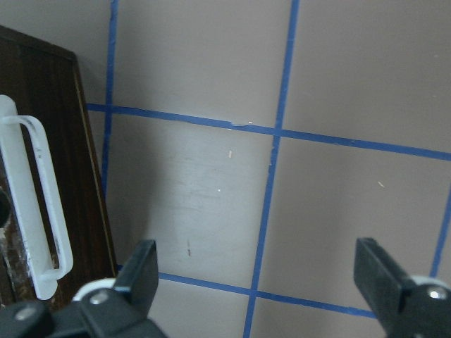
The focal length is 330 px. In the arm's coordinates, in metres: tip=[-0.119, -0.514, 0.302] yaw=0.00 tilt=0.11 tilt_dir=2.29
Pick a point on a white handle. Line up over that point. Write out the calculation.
White handle: pixel (44, 276)
Going straight down, the gripper lands at: (260, 168)
Error right in the image ≈ -0.211 m
Error up in the image ≈ -0.086 m
Image right, in the arm's axes = (cos(yaw), sin(yaw)) = (cos(0.00), sin(0.00)) = (1.000, 0.000)
Image up, in the arm's axes = (-sin(yaw), cos(yaw)) = (0.000, 1.000)
Move = error right * image right + error up * image up = -0.211 * (1.000, 0.000) + (-0.086) * (0.000, 1.000) = (-0.211, -0.086) m
Target = tip + move = (-0.119, -0.514) + (-0.211, -0.086) = (-0.330, -0.600) m
Length of the move = sqrt((-0.211)^2 + (-0.086)^2) = 0.228 m
Already lined up (within 0.02 m)? 0.228 >= 0.02, so no
